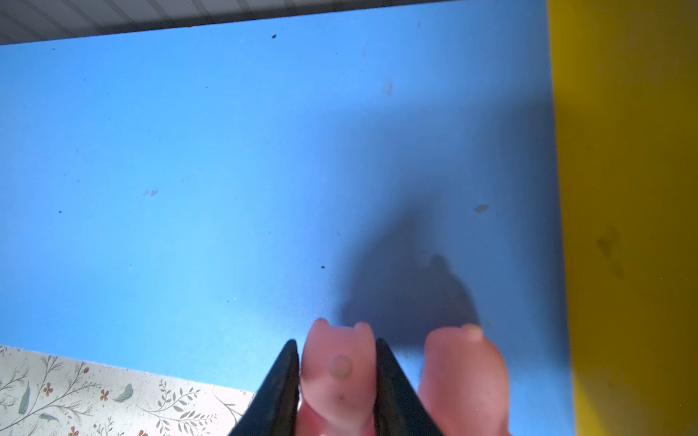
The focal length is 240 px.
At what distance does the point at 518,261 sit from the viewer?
0.361 feet

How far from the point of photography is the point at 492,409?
0.269 feet

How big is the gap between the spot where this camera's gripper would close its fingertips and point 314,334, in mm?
12

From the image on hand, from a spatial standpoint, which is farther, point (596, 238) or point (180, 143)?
point (180, 143)

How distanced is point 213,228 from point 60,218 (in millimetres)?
110

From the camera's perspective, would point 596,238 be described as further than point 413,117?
No

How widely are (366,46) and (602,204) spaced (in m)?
0.128

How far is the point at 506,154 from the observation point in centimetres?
11.8

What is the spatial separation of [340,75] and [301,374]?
0.137 metres

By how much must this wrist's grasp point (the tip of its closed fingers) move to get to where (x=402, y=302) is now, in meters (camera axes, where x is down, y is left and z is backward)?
(-0.010, -0.032, -0.021)

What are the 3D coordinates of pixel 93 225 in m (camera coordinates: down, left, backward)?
(0.008, 0.150, -0.152)

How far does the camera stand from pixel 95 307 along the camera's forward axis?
0.468ft

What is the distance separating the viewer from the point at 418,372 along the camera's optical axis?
110 millimetres

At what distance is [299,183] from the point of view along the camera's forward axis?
133 mm

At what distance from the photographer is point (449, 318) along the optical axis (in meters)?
0.111

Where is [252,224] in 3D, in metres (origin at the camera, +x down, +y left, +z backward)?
(0.006, 0.046, -0.134)

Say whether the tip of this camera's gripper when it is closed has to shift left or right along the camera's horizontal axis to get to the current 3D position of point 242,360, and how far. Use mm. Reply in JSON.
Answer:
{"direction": "left", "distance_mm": 46}

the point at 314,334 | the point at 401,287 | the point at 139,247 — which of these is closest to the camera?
the point at 314,334

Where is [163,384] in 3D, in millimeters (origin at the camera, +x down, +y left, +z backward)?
(185, 198, -279)

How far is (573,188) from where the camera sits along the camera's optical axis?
0.105 m

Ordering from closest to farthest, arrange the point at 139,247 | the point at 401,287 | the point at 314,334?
1. the point at 314,334
2. the point at 401,287
3. the point at 139,247

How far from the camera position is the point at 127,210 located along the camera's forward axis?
149mm

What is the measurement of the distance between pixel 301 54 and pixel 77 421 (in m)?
0.452

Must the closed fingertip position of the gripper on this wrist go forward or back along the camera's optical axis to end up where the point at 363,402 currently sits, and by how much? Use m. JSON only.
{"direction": "back", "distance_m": 0.018}

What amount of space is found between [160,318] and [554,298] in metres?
0.195

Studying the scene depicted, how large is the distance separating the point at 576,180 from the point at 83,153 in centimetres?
27.6

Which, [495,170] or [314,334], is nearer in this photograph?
[314,334]
